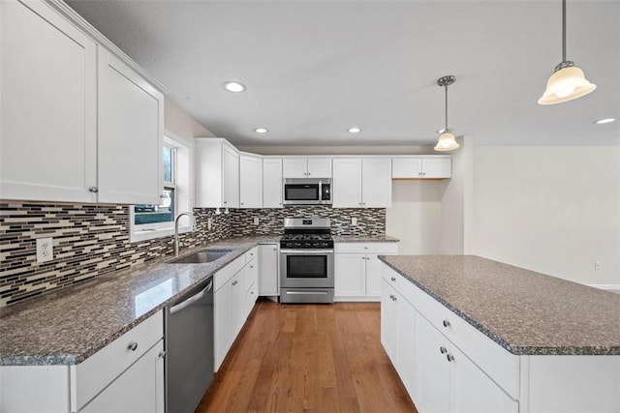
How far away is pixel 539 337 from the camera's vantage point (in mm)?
803

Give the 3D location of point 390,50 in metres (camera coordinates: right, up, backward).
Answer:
(0.53, 1.01, -1.56)

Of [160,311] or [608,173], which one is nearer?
[160,311]

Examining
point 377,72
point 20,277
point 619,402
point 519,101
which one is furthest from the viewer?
point 519,101

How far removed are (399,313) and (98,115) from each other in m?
2.12

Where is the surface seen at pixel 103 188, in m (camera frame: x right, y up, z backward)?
(-0.99, 0.09, -1.15)

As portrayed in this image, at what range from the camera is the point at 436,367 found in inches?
48.7

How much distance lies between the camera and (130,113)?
1.34 metres

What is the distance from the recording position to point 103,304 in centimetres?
109

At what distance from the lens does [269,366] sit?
2.02 meters

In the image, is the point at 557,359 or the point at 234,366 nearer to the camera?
the point at 557,359

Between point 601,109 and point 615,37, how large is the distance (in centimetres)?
165

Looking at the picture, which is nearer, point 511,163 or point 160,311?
point 160,311

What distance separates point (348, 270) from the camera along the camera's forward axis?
3.41 m

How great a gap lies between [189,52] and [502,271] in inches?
101

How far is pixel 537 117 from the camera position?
2787 mm

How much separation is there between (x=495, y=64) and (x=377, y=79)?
82 centimetres

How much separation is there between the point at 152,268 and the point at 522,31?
9.34 ft

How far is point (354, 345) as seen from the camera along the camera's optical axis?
2318 mm

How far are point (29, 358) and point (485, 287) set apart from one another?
73.9 inches

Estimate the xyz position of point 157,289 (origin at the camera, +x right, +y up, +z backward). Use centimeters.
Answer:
(-83, -46, -132)

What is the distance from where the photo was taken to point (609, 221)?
4.11 meters

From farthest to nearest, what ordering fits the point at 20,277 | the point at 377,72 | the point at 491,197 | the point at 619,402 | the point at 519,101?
1. the point at 491,197
2. the point at 519,101
3. the point at 377,72
4. the point at 20,277
5. the point at 619,402
